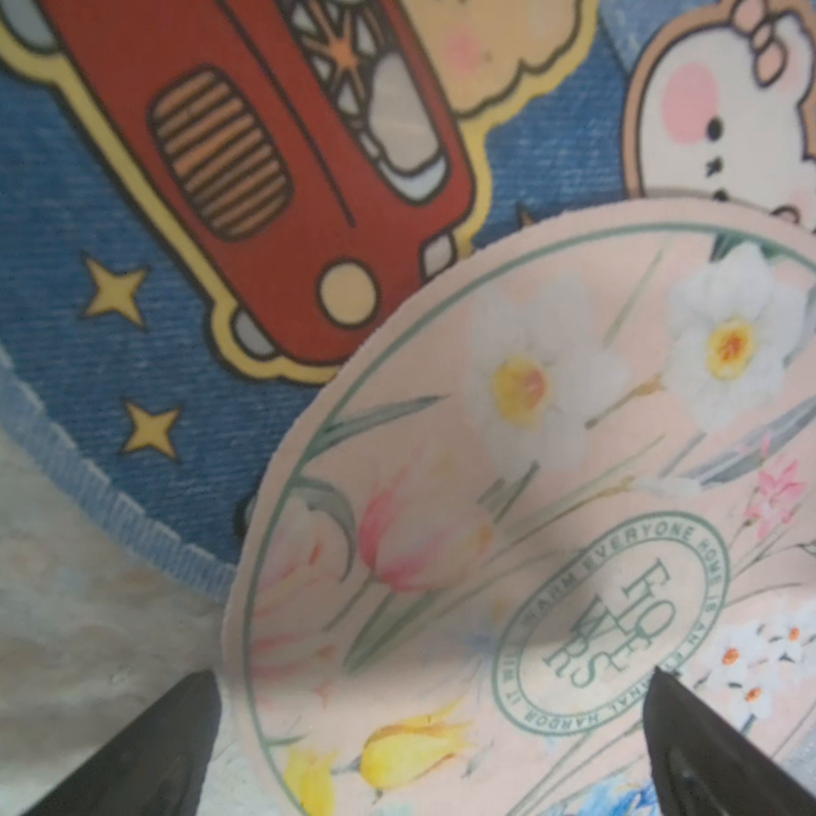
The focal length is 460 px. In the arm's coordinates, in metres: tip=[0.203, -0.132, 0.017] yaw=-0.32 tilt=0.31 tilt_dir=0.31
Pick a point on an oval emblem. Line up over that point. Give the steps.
Oval emblem: at (620, 616)
Where the gripper would land: (428, 646)
Offset right in the picture: about 0.049 m
Offset up in the picture: about -0.002 m
Picture right, in the arm's axes = (cos(yaw), sin(yaw)) = (cos(-0.32), sin(-0.32)) = (0.949, -0.315)
Picture up, in the arm's axes = (-sin(yaw), cos(yaw)) = (0.315, 0.949)
Move = offset right * picture right + offset up * picture up = 0.049 * (0.949, -0.315) + (-0.002) * (0.315, 0.949) = (0.046, -0.017) m
Goal = tip + move = (0.203, -0.132) + (0.046, -0.017) = (0.249, -0.149) m
Distance to move = sqrt(0.046^2 + (-0.017)^2) = 0.049 m
Lined up before moving (within 0.02 m)? 0.049 >= 0.02, so no
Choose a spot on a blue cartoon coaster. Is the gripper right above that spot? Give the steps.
Blue cartoon coaster: at (166, 194)
Where the gripper would land: (428, 646)
Offset right in the picture: about -0.039 m
Offset up in the picture: about 0.086 m
Picture right, in the arm's axes = (cos(yaw), sin(yaw)) = (cos(-0.32), sin(-0.32)) = (0.949, -0.315)
Picture up, in the arm's axes = (-sin(yaw), cos(yaw)) = (0.315, 0.949)
Move = offset right * picture right + offset up * picture up = -0.039 * (0.949, -0.315) + 0.086 * (0.315, 0.949) = (-0.010, 0.094) m
Goal = tip + move = (0.203, -0.132) + (-0.010, 0.094) = (0.193, -0.038) m
Distance to move = sqrt((-0.010)^2 + 0.094^2) = 0.095 m
Lined up (within 0.02 m)? 0.095 >= 0.02, so no
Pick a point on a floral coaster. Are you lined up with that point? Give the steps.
Floral coaster: at (583, 485)
Where the gripper would land: (428, 646)
Offset right in the picture: about 0.035 m
Offset up in the picture: about 0.034 m
Picture right, in the arm's axes = (cos(yaw), sin(yaw)) = (cos(-0.32), sin(-0.32)) = (0.949, -0.315)
Picture up, in the arm's axes = (-sin(yaw), cos(yaw)) = (0.315, 0.949)
Move = offset right * picture right + offset up * picture up = 0.035 * (0.949, -0.315) + 0.034 * (0.315, 0.949) = (0.044, 0.021) m
Goal = tip + move = (0.203, -0.132) + (0.044, 0.021) = (0.247, -0.111) m
Distance to move = sqrt(0.044^2 + 0.021^2) = 0.049 m
Lined up (within 0.02 m)? 0.049 >= 0.02, so no
